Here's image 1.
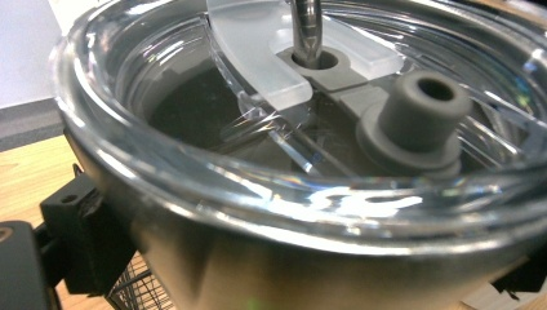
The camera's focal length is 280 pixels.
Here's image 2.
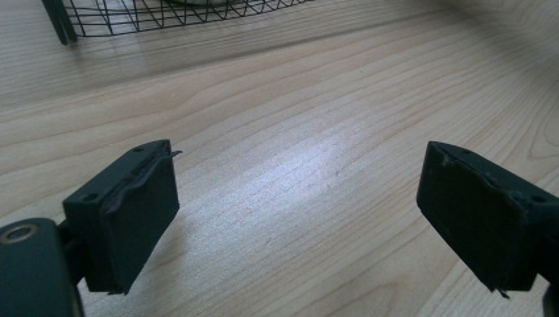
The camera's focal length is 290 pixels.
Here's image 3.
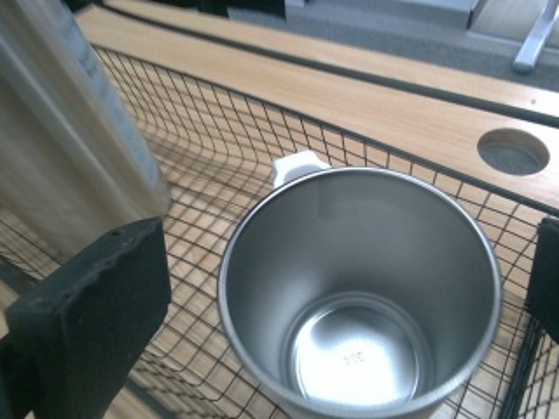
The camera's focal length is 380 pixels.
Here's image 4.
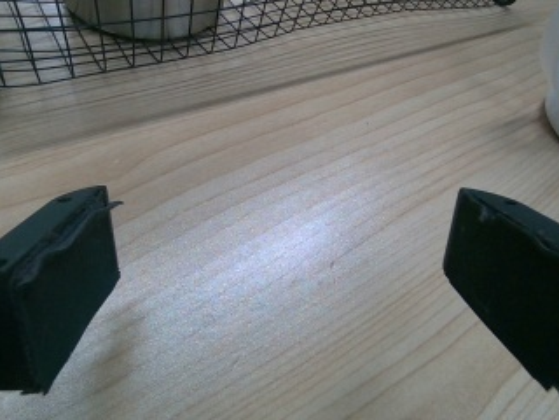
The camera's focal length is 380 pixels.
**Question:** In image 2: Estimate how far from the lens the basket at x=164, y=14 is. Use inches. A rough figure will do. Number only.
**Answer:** 7

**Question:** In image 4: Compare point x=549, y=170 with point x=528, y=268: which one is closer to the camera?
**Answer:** point x=528, y=268

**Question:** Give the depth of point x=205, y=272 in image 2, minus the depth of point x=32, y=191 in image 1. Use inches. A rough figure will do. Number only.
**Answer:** -9

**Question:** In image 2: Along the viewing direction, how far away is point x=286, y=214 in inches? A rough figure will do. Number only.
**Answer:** 5

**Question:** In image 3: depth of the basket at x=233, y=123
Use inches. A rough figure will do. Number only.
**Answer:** 13

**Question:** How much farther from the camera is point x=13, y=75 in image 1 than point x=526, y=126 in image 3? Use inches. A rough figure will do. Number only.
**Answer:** 42

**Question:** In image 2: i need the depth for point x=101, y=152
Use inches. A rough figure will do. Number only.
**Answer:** 5

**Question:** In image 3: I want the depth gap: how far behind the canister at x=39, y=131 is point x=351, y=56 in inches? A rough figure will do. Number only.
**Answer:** 7

